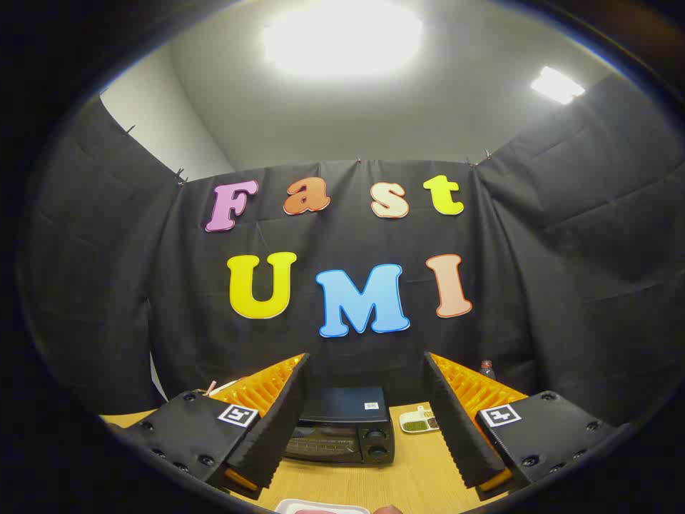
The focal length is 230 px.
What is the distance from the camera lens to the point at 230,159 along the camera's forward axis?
8.061 feet

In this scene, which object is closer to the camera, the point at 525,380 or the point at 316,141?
the point at 525,380

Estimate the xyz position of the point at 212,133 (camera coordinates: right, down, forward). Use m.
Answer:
(-1.634, -1.687, 2.021)

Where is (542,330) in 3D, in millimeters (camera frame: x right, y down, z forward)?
(730, 319, 563)

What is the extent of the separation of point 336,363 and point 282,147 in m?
2.541

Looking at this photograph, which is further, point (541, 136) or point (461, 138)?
point (461, 138)

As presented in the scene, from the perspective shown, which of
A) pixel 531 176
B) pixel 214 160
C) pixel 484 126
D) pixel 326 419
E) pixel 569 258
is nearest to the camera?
pixel 326 419

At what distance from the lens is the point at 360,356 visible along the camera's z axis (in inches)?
29.93

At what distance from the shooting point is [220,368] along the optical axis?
0.723 meters

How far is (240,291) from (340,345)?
460mm

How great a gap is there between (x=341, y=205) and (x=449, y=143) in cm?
191.0

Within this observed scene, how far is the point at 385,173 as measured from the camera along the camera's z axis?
1101mm

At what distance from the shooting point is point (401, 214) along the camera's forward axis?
99.4cm

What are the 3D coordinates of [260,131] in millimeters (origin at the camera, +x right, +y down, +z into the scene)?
(-981, -1594, 2087)

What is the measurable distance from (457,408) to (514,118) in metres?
2.804

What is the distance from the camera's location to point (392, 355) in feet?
2.488

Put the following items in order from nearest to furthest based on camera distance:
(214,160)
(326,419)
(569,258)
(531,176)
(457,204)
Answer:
(326,419) → (569,258) → (531,176) → (457,204) → (214,160)

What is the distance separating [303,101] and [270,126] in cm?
49.8

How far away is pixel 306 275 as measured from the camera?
2.898 ft

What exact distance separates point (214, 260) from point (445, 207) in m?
1.108

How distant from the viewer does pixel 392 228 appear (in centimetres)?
96.3

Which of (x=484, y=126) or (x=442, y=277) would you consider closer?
(x=442, y=277)

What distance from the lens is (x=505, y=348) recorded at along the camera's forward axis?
0.684 metres
